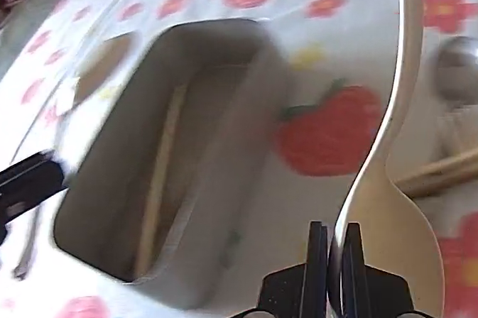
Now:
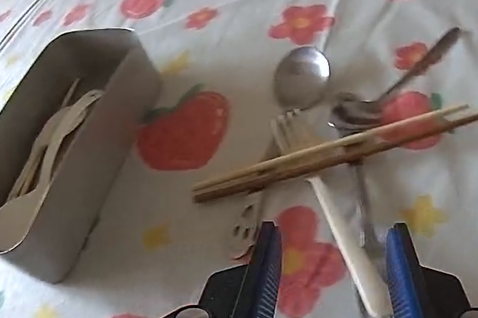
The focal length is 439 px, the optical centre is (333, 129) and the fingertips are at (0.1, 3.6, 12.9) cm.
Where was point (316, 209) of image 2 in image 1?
out of view
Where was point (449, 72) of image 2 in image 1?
out of view
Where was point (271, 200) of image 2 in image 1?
[450, 206]
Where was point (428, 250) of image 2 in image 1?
out of view
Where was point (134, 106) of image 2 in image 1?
[272, 105]
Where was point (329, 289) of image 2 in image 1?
out of view
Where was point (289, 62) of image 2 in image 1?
[448, 53]
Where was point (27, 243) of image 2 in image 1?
[161, 267]
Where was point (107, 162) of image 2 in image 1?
[239, 170]
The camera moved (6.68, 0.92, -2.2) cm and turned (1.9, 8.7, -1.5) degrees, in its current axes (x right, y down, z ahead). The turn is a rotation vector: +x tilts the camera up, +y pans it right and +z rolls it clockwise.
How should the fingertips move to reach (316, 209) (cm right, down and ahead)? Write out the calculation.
Same point in image 1: out of view, so can't triangulate
Depth by eye: about 26.4 cm
Right of the camera = (x - centre x) * depth / focal length = (316 - 333) * 26.4 / 439 = -1.0 cm
Down from the camera = (y - centre y) * depth / focal length = (209 - 129) * 26.4 / 439 = 4.8 cm
From the fingertips = (right, down, depth) - fingertips = (-1.0, 4.8, 26.4) - (0.1, 3.6, 12.9) = (-1.1, 1.2, 13.5) cm
Between the fingers? no
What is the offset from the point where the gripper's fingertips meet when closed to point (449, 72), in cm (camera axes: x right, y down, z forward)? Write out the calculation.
Same point in image 1: out of view, so can't triangulate
Depth by eye: about 31.5 cm
Right of the camera: about 8.6 cm
Down from the camera: about -4.2 cm
From the fingertips = (right, down, depth) - fingertips = (8.6, -4.2, 31.5) - (0.1, 3.6, 12.9) = (8.5, -7.8, 18.6) cm
Between the fingers? no
